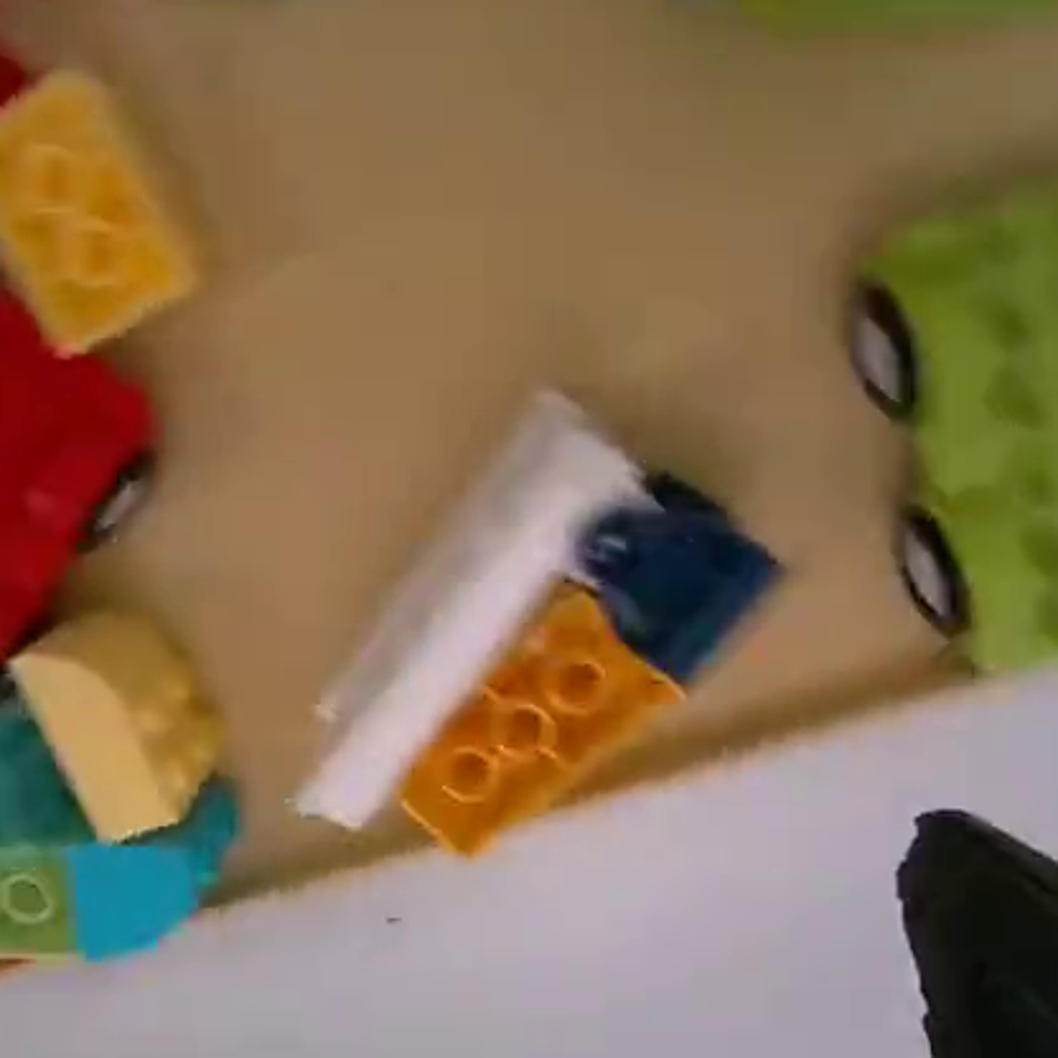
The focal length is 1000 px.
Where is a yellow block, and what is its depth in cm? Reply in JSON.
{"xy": [59, 189], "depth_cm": 20.5}
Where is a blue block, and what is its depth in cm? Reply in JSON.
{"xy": [138, 888], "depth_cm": 22.7}
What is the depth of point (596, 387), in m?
0.22
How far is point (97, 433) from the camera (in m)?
0.21
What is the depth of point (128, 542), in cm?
24.1
